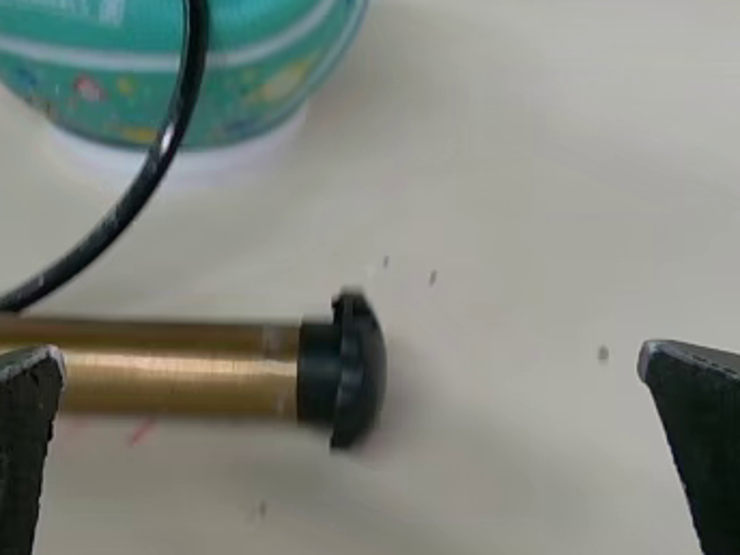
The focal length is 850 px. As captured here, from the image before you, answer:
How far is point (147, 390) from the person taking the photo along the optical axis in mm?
223

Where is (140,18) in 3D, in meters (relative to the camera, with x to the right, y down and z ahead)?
(-0.074, -0.083, 0.265)

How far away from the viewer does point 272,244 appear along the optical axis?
0.307 meters

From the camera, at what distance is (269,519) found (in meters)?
0.219

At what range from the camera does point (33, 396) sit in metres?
0.086

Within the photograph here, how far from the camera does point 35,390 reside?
0.087 meters

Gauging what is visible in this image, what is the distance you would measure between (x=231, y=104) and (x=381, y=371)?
123mm

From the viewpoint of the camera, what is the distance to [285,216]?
32.1 centimetres

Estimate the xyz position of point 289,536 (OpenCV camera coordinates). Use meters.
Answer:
(-0.021, 0.067, 0.216)

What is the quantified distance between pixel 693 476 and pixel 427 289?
7.85 inches

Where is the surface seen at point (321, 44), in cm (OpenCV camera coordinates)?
(-1.7, -8.1, 29.4)

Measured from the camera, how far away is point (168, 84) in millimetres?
280

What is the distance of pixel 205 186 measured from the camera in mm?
332

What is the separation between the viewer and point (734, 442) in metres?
0.086
